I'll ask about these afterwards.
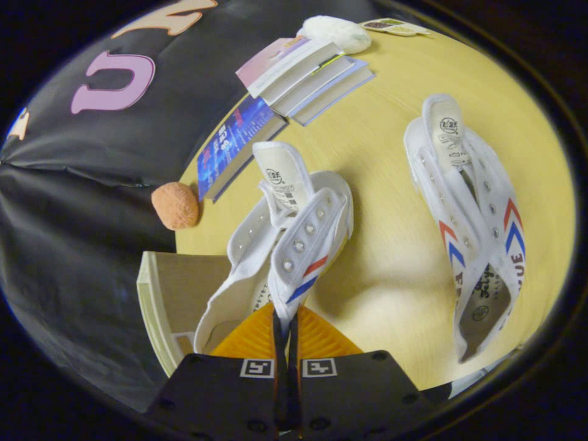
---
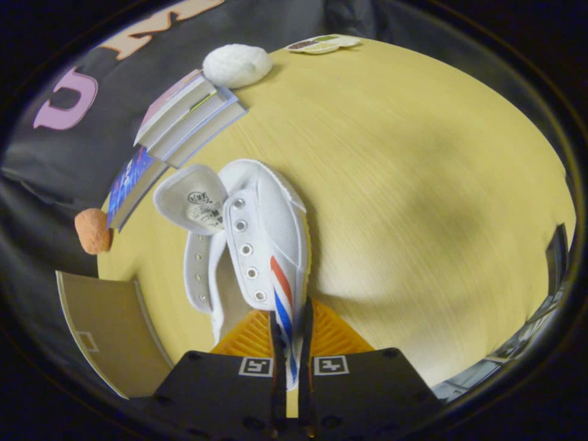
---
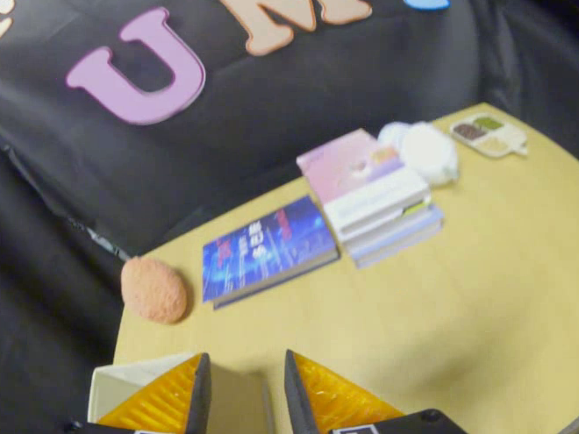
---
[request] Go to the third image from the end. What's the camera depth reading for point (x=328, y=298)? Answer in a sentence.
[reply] The camera is 23.8 cm from point (x=328, y=298).
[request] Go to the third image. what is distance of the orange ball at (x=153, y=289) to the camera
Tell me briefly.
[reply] Close to 49.5 cm.
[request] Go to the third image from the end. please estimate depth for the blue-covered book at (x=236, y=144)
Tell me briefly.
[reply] Depth: 35.5 cm.
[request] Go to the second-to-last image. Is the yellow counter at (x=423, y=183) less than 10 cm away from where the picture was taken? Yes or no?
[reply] No.
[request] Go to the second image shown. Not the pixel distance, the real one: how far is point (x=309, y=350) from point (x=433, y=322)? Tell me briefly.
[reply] Close to 12.1 cm.
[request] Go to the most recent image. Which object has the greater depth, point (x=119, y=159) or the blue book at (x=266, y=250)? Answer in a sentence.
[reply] Point (x=119, y=159) lies farther out.
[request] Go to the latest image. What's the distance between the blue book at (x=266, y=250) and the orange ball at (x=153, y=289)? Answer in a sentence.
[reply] They're about 23.7 cm apart.
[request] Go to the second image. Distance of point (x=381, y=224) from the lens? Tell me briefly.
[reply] 15.9 cm from the camera.
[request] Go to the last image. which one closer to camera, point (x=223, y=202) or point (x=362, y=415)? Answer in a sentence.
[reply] Pretty sure it's point (x=362, y=415).
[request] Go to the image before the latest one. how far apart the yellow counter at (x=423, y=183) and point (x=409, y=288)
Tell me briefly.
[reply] About 10.4 cm.
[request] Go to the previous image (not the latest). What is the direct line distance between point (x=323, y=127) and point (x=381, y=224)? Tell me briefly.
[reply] About 13.9 cm apart.
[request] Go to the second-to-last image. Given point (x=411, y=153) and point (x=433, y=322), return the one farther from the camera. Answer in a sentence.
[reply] My answer is point (x=411, y=153).
